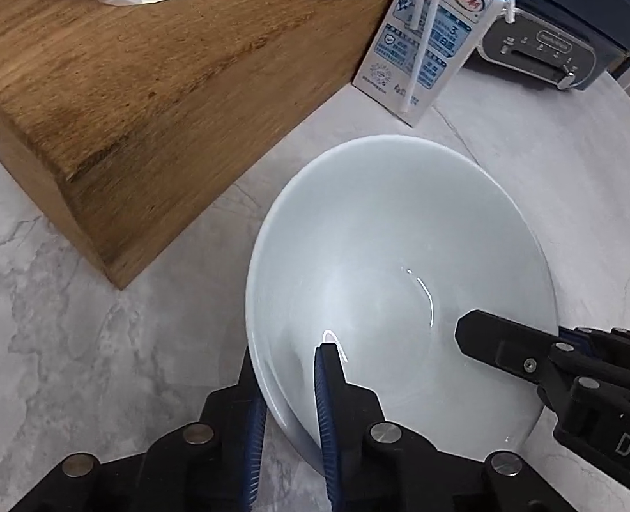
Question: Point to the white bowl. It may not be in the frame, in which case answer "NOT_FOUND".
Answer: (399, 282)

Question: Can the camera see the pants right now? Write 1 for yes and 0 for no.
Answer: 0

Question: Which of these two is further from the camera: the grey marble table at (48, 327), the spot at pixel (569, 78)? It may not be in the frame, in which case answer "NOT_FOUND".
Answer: The spot at pixel (569, 78)

